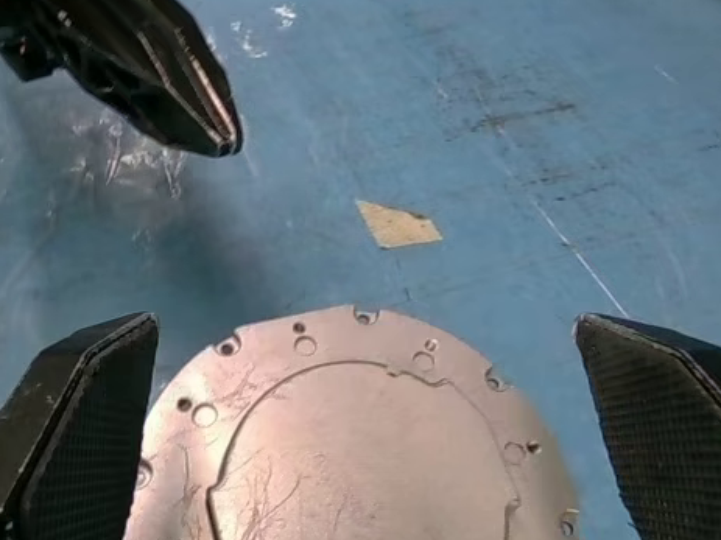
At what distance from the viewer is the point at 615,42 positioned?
339 mm

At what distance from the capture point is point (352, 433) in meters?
0.11

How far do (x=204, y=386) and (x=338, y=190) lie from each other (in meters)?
0.14

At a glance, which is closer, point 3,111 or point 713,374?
point 713,374

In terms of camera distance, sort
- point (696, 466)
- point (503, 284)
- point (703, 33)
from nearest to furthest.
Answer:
point (696, 466) < point (503, 284) < point (703, 33)

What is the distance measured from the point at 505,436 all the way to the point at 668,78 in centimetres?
27.0

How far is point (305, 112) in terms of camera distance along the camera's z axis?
0.28m

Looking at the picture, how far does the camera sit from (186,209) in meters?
0.23

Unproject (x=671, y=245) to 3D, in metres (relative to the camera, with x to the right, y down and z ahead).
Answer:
(0.114, -0.009, 0.238)

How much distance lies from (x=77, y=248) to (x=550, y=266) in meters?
0.17

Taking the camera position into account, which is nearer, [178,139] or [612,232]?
[178,139]

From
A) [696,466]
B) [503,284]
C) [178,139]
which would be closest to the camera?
[696,466]

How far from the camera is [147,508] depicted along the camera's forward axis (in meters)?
0.10

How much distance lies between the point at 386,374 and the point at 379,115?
0.618 feet

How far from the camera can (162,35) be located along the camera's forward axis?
5.69 inches

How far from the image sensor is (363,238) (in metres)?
0.23

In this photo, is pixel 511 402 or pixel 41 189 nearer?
pixel 511 402

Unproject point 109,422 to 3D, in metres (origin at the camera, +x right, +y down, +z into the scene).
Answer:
(-0.032, 0.020, 0.075)

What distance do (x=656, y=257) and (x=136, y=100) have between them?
0.19 m

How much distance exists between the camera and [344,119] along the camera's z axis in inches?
10.95

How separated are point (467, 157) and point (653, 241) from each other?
3.06 inches

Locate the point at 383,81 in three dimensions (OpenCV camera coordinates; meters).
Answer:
(0.011, -0.091, 0.301)

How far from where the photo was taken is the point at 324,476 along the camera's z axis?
10.1 centimetres
